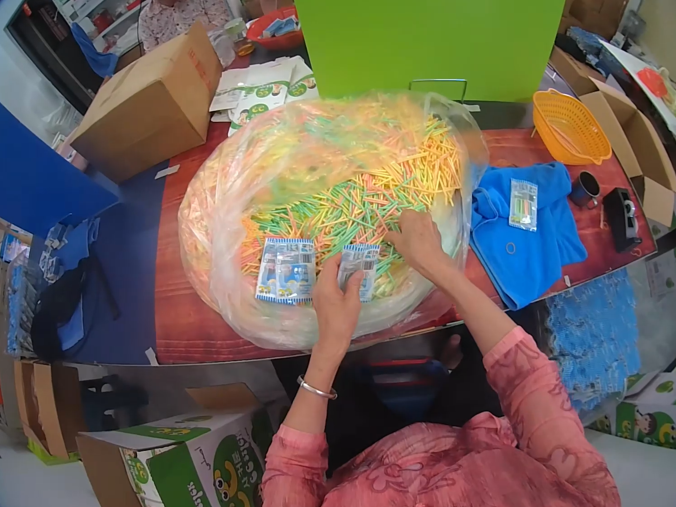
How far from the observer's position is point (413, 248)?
390 mm

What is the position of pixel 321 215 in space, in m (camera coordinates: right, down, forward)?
(-0.031, -0.071, 0.522)

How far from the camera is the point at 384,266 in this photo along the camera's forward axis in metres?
0.466

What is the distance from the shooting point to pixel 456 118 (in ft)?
1.636

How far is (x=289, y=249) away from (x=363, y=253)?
0.124 meters

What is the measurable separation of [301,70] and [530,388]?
848mm

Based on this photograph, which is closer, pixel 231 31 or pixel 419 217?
pixel 419 217

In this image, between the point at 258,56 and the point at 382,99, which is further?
the point at 258,56

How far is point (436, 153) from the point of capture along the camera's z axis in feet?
1.676

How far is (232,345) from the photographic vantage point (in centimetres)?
50.6

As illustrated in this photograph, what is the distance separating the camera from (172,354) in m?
0.518

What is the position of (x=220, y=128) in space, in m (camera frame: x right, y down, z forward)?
(-0.333, -0.351, 0.686)

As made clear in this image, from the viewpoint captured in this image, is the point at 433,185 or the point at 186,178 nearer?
the point at 433,185

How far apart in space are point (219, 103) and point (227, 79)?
0.101 m

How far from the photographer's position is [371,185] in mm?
521

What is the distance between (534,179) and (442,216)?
255 mm

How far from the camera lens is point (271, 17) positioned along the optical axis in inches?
27.37

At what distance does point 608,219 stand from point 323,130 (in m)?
0.709

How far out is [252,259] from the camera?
47.9cm

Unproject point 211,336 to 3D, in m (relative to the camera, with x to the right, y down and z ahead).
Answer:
(-0.257, 0.168, 0.510)

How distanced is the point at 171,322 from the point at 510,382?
2.110 feet

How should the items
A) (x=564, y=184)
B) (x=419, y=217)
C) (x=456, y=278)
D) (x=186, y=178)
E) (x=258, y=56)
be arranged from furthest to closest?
(x=258, y=56) > (x=186, y=178) > (x=564, y=184) > (x=419, y=217) > (x=456, y=278)

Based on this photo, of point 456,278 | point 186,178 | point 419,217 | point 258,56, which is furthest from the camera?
point 258,56
